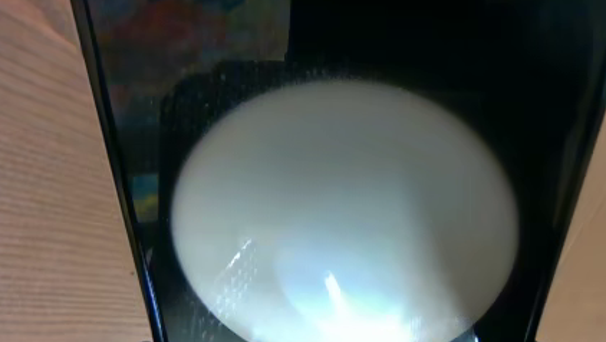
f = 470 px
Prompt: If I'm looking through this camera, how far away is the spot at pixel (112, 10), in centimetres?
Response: 6.9 centimeters.

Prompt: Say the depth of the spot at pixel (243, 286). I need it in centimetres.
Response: 8.1 centimeters.

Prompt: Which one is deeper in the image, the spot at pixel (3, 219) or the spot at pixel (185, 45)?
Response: The spot at pixel (3, 219).

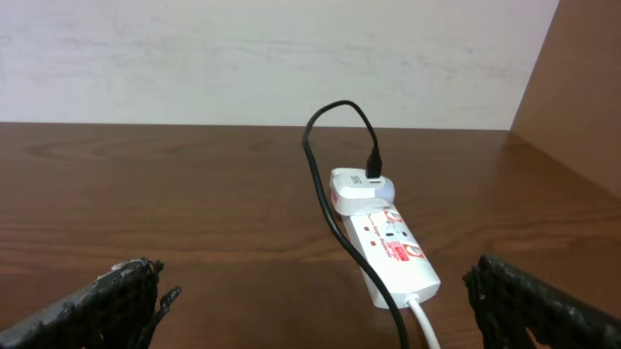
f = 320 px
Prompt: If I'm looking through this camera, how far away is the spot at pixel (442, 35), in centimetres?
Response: 57.8 centimeters.

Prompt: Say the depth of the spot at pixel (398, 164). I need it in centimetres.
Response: 52.7 centimeters.

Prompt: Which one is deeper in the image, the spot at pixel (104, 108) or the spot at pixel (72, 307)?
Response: The spot at pixel (104, 108).

